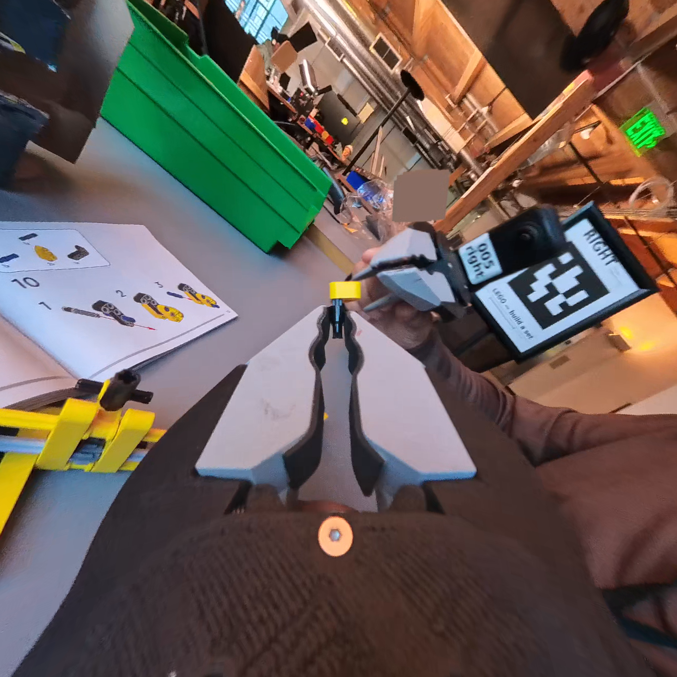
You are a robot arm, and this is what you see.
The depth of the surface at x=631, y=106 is 2.8 m.
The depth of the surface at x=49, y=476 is 0.1 m.
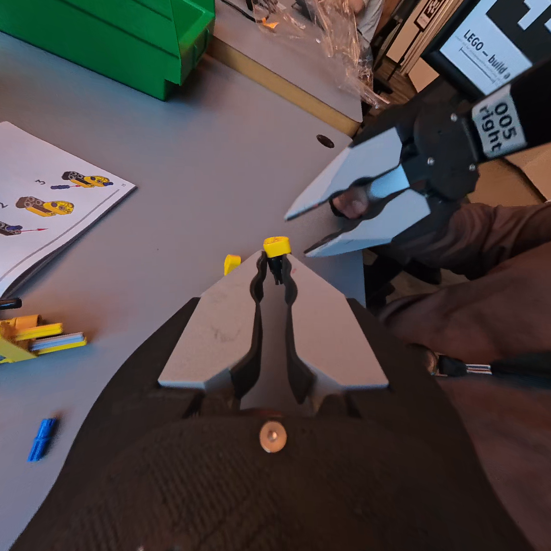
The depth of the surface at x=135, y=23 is 0.2 m.
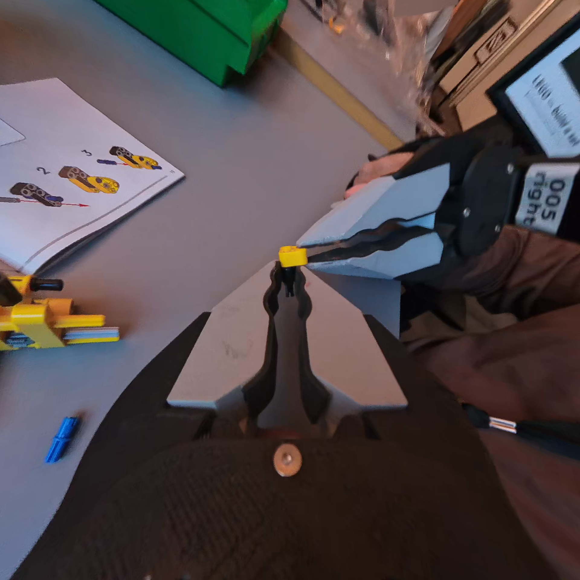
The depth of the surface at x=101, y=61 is 0.2 m.
